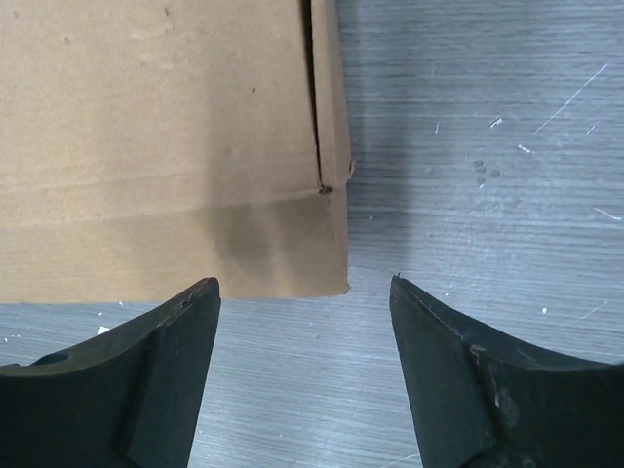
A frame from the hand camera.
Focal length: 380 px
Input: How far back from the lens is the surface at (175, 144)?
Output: 13.5 cm
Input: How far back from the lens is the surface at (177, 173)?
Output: 13.8 cm
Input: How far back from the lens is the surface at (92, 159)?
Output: 14.3 cm
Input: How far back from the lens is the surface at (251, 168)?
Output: 13.2 cm
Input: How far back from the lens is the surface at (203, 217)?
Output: 14.3 cm
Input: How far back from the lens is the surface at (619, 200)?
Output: 17.0 cm
